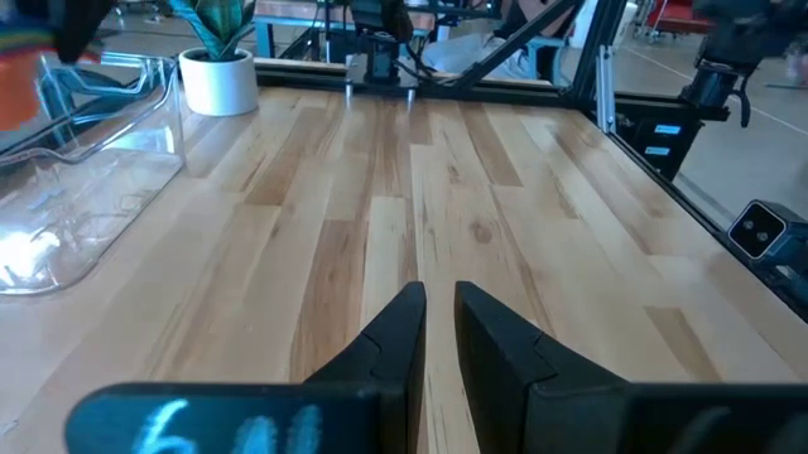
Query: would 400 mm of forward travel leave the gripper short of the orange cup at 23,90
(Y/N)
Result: N
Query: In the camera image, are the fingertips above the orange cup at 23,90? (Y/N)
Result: N
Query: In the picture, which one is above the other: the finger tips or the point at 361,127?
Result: the point at 361,127
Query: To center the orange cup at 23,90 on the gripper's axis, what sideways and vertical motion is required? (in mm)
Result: 291 left / 51 up
